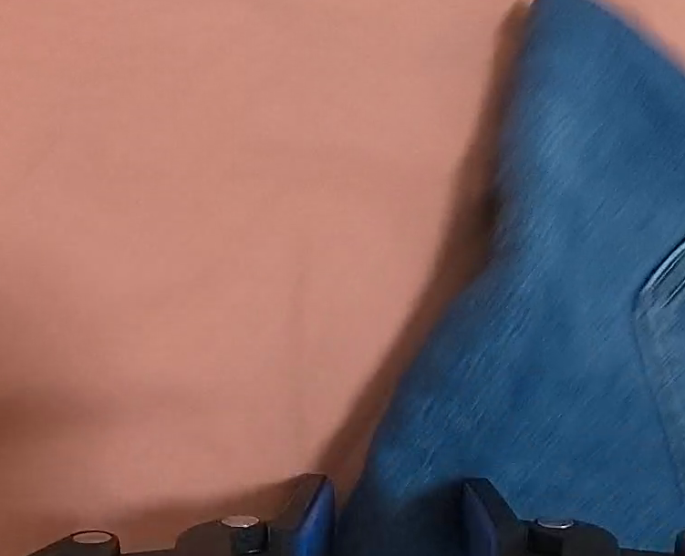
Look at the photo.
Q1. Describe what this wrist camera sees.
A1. A piece of blue denim, with part of what looks like a pocket showing, lies on a plain salmon-coloured surface that looks like cloth. The black fingers of a gripper reach in from the bottom edge. The denim looks a little blurred, and there are soft shadows on the surface.

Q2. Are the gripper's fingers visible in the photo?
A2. Yes, at the bottom edge.

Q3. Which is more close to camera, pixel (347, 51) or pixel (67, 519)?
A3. pixel (67, 519)

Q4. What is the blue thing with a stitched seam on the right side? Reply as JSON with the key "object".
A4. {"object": "denim garment"}

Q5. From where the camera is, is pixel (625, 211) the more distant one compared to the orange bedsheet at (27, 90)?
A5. yes

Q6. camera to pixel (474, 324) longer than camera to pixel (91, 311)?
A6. yes

